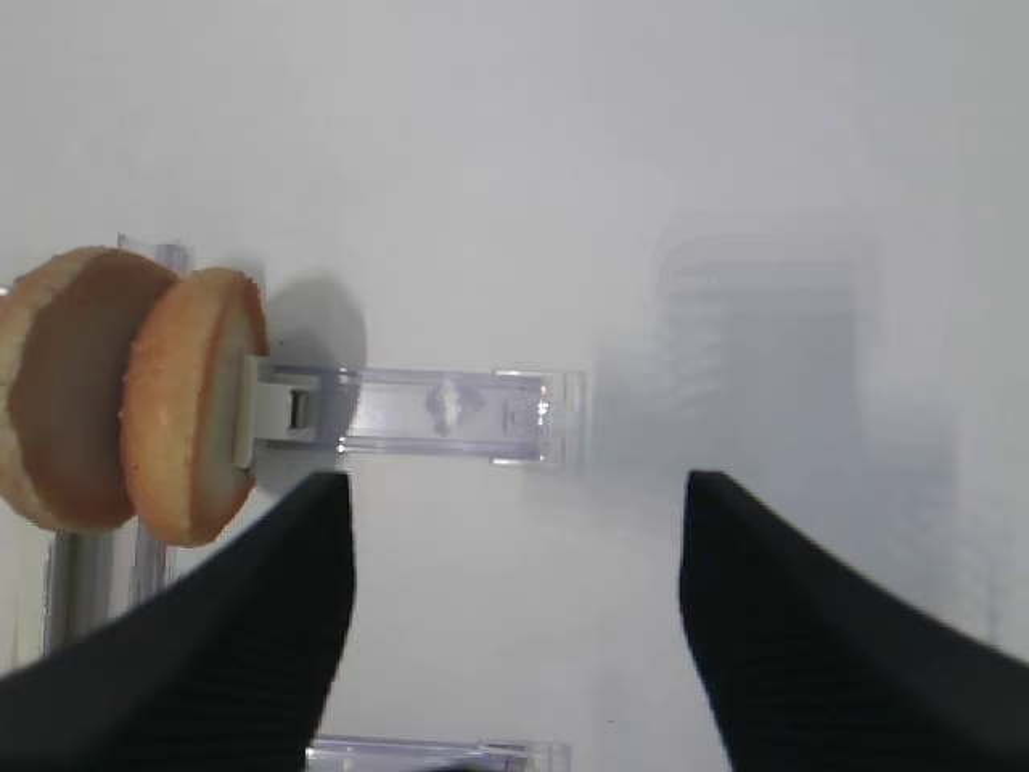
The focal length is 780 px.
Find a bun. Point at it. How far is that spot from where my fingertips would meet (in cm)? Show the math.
Where the fingertips would meet: pixel (516, 521), depth: about 12.2 cm
Bun: pixel (187, 489), depth: about 23.4 cm
Forward = object depth - fingertip depth = 23.4 - 12.2 = 11.2 cm
Right of the fingertips: about -9.8 cm
Down from the fingertips: about 1.3 cm
Straight-line distance = sqrt(forward^2 + right^2 + down^2) = sqrt(11.2^2 + (-9.8)^2 + 1.3^2) = 14.9 cm
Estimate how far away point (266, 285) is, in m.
0.326
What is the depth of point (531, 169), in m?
0.320
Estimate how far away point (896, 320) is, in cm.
31.2
